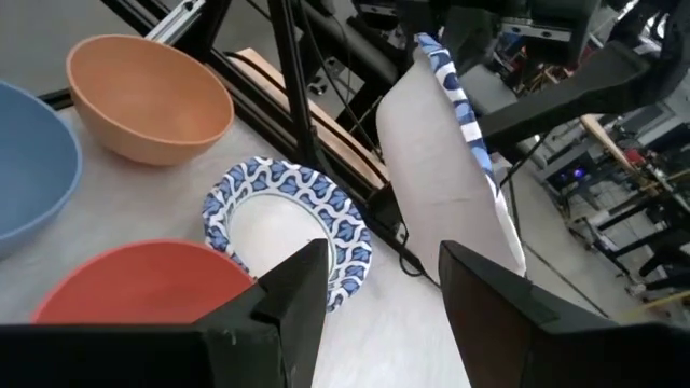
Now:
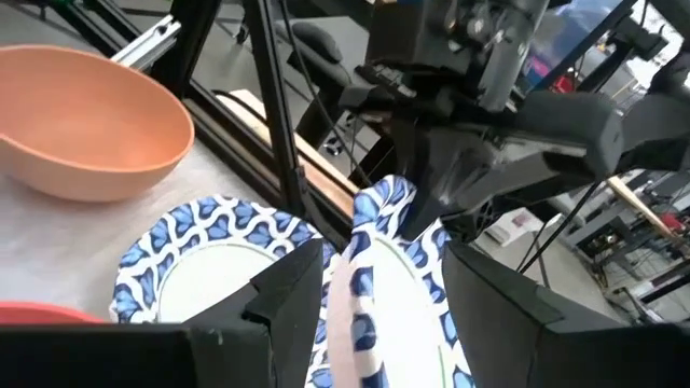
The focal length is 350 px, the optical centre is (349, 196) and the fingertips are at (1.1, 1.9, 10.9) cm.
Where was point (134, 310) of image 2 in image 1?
[226, 243]
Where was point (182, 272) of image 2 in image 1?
[238, 216]
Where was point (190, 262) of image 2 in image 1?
[242, 208]
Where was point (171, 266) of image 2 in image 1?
[232, 212]
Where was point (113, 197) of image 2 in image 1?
[178, 162]
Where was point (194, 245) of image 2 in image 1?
[244, 195]
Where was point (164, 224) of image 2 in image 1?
[227, 182]
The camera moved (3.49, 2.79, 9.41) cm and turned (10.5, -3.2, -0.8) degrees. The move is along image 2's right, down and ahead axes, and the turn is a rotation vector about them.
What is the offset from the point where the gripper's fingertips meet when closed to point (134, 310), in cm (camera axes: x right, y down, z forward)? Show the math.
In image 1: (226, 243)
Lens distortion: small
With the camera's turn undone = (226, 243) rotated by (-10.5, 3.2, 0.8) degrees = (242, 308)
Shift in x = 242 − 134 = 108 px
Pixels from centre = 242 − 349 = -107 px
Depth = (focal length × move right − pixels from centre × move ahead) / shift = (350 × 3.49 − (-107) × 9.41) / 108 = (1221.5 − (-1006.87)) / 108 = 2228.37 / 108 = 20.6 cm
Right of the camera ≈ -12.8 cm
Down from the camera ≈ 6.8 cm
Offset = (right, down, depth) − fingertips = (-12.8, 6.8, 20.6) − (1.1, 1.9, 10.9) = (-13.9, 4.9, 9.7) cm
Would the fingertips close on that exact spot? no
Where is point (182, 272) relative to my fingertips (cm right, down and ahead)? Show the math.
In image 1: (238, 216)
Lens distortion: small
With the camera's turn undone = (238, 216) rotated by (-10.5, 3.2, 0.8) degrees = (256, 279)
Shift in x = 256 − 182 = 74 px
Pixels from centre = 256 − 349 = -93 px
Depth = (focal length × move right − pixels from centre × move ahead) / shift = (350 × 3.49 − (-93) × 9.41) / 74 = (1221.5 − (-875.13)) / 74 = 2096.63 / 74 = 28.3 cm
Right of the camera = (x − centre x) × depth / focal length = (182 − 349) × 28.3 / 350 = -13.5 cm
Down from the camera = (y − centre y) × depth / focal length = (272 − 196) × 28.3 / 350 = 6.1 cm
Offset = (right, down, depth) − fingertips = (-13.5, 6.1, 28.3) − (1.1, 1.9, 10.9) = (-14.6, 4.2, 17.4) cm
Would the fingertips close on that exact spot? no
